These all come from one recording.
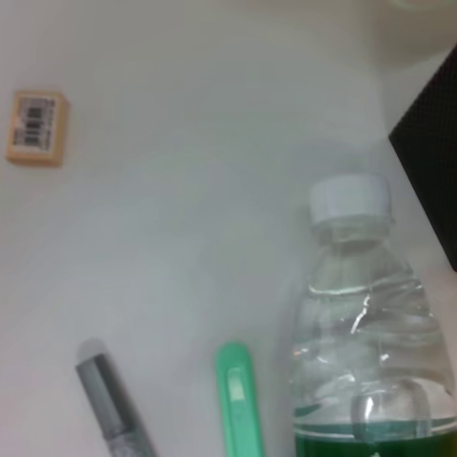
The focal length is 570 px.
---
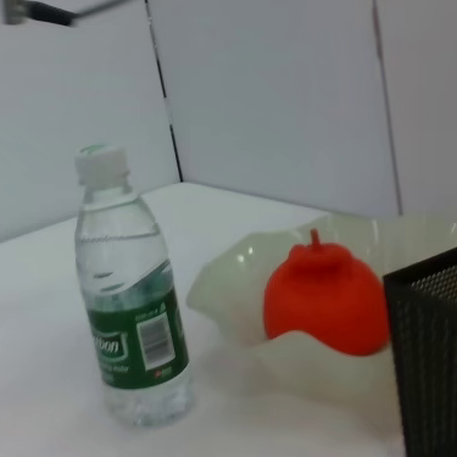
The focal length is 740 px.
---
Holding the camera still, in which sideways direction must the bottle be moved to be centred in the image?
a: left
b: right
b: right
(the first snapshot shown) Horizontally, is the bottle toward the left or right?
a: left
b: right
b: right
